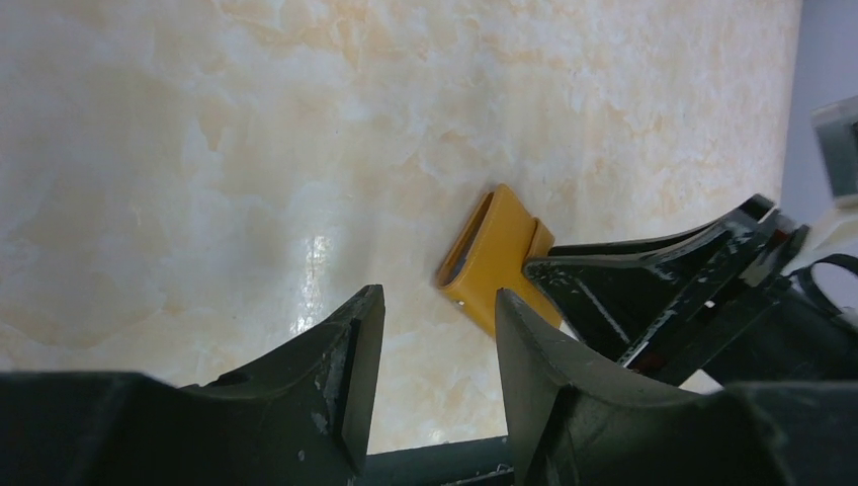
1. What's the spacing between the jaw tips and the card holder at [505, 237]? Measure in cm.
about 12.4 cm
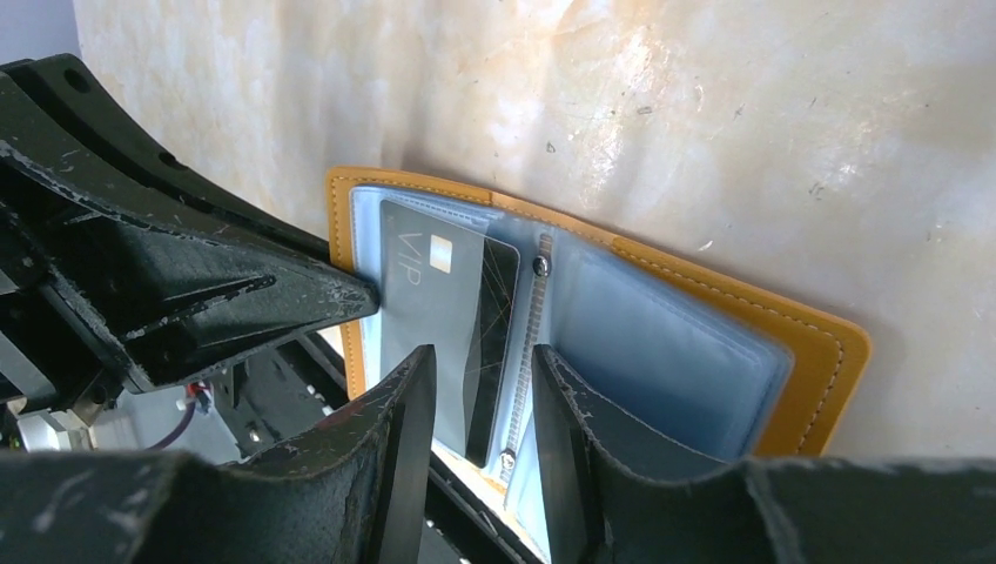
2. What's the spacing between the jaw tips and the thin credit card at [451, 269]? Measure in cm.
about 2.9 cm
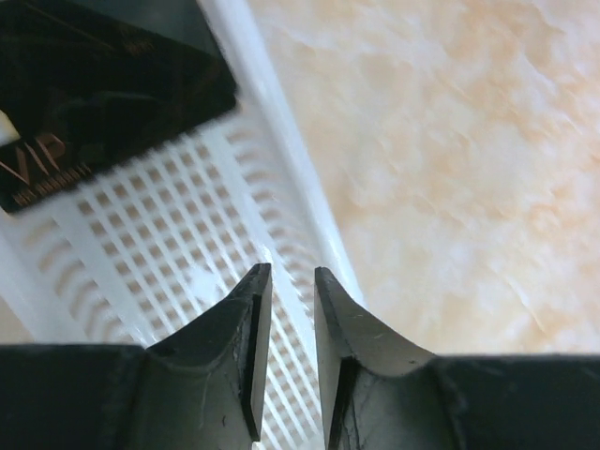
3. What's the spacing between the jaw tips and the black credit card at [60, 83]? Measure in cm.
about 9.9 cm
